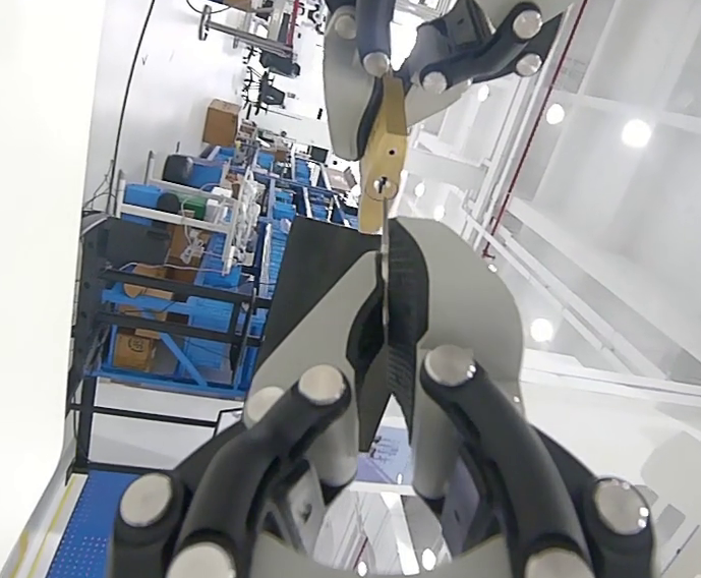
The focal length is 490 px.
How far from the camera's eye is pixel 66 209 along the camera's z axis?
17.07 inches

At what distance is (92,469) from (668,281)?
15.840 ft

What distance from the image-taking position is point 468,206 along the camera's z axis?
5.513 meters

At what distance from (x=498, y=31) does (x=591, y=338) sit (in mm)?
4635

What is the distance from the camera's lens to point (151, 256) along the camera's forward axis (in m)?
2.281

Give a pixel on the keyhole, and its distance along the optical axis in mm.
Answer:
[380, 183], 159 mm

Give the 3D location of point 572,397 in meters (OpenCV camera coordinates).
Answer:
(1.478, 0.710, 3.168)

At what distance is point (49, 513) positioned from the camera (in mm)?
3258

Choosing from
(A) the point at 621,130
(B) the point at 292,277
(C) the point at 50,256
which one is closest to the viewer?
(C) the point at 50,256

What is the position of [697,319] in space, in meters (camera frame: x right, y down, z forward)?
(2.779, 0.246, 3.729)

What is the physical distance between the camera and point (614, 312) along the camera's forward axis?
420.6cm

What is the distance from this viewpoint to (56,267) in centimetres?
44.3

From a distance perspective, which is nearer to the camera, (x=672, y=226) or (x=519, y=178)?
(x=672, y=226)

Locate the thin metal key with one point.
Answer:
[386, 259]

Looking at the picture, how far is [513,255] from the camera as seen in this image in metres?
5.255

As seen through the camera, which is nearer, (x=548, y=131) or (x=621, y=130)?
(x=621, y=130)

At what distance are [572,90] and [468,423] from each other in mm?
5638

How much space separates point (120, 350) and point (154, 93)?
5.444 ft

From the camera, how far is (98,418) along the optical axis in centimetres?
351.3
